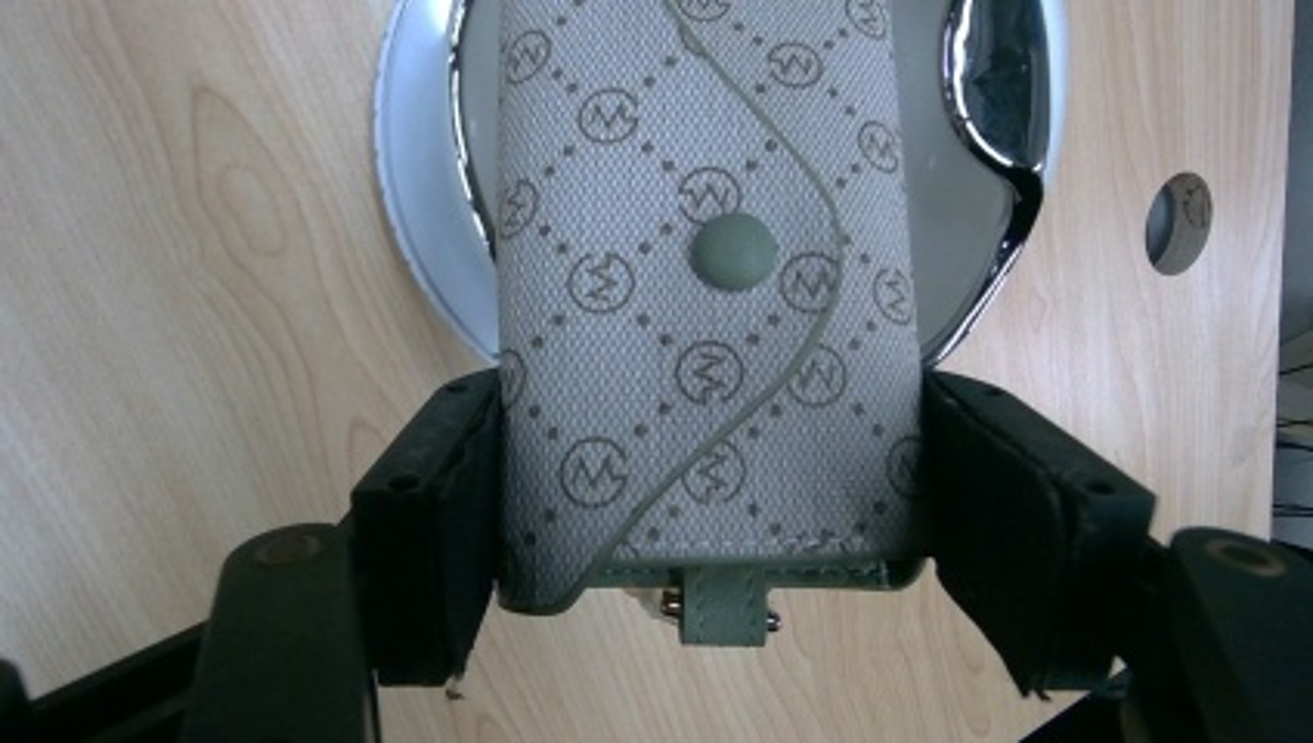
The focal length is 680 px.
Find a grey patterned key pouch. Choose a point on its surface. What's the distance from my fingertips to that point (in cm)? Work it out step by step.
Where the fingertips would meet: pixel (708, 410), depth ~ 11.2 cm
Grey patterned key pouch: pixel (713, 354), depth ~ 8.5 cm
Ahead = object depth - fingertip depth = 8.5 - 11.2 = -2.7 cm
Right of the fingertips ~ -0.2 cm
Down from the fingertips ~ -0.9 cm
Total distance = sqrt(ahead**2 + right**2 + down**2) = sqrt((-2.7)**2 + (-0.2)**2 + (-0.9)**2) = 2.9 cm
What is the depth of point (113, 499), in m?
0.18
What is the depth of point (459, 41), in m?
0.13
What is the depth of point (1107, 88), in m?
0.29
